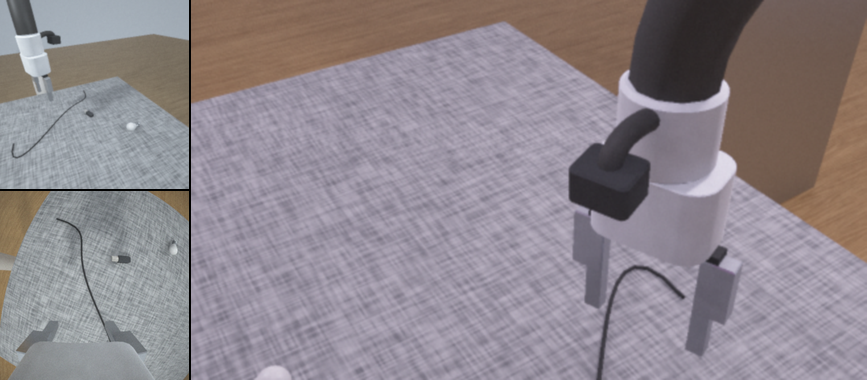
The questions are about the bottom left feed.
Input: What distance separates the bulb at 173,248 from the camera in centimeters? Tell me briefly.
Output: It's 25 cm away.
Input: Looking at this photo, is pixel 116,290 farther from the camera than pixel 3,277?
Output: no
Input: quick q: the plug at 121,259 under 12 cm from the cam?
Output: no
Input: What depth does the camera see pixel 161,274 at in centimeters? Tell me briefly.
Output: Approximately 28 cm.
Input: Is the separation between pixel 64,295 and the camera under 48 cm?
Output: yes
Input: Based on this photo, what's the distance between the plug at 121,259 and the bulb at 173,248 in centimeters? Tell me briefly.
Output: Somewhere around 16 cm.
Input: depth of pixel 81,340
Give it in centimeters. Tell me briefly.
Output: Close to 27 cm.
